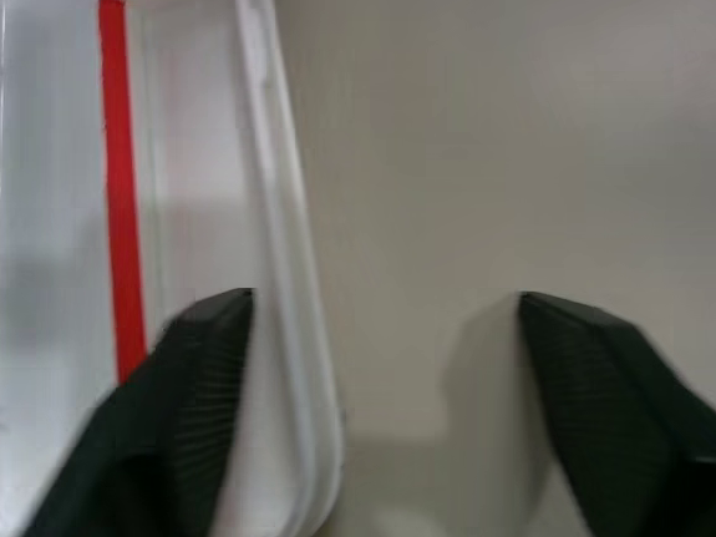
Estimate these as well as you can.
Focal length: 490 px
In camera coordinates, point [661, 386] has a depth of 7 centimeters.
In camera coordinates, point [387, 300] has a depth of 11 centimeters.
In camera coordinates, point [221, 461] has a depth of 8 centimeters.
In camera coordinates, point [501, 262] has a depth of 10 centimeters.
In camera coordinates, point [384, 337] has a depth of 10 centimeters.
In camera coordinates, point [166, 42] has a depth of 13 centimeters.
